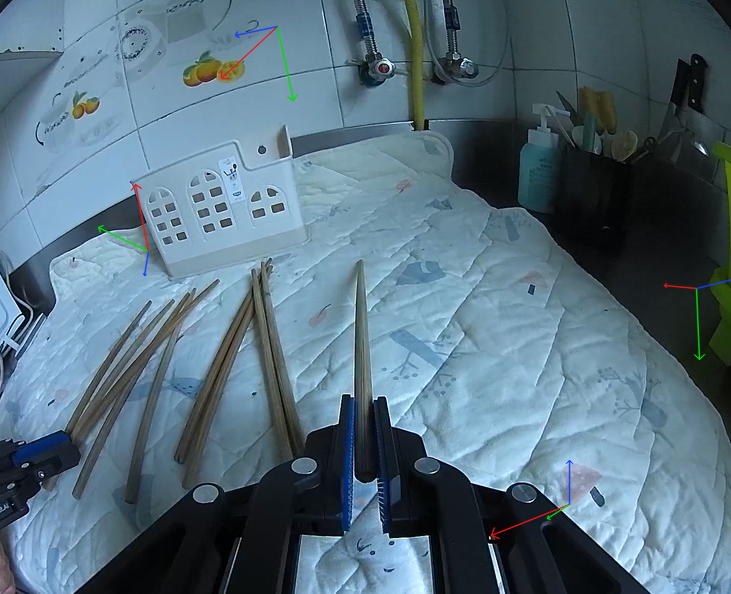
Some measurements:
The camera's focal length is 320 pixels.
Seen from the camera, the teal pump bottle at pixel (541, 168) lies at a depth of three hundred sixty-three millimetres.
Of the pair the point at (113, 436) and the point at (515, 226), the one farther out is the point at (515, 226).
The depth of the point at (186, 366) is two hundred eighteen millimetres.
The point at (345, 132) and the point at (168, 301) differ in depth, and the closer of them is the point at (168, 301).
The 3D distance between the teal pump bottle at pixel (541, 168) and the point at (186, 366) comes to four hundred seventy-three millimetres.
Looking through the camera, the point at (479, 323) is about two hundred fourteen millimetres away.
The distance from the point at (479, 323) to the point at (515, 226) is one hundred sixty-six millimetres.
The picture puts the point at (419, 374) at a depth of one hundred eighty-six millimetres.
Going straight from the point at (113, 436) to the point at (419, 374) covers two hundred thirty-one millimetres.
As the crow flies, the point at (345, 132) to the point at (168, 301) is three hundred fifty-three millimetres.
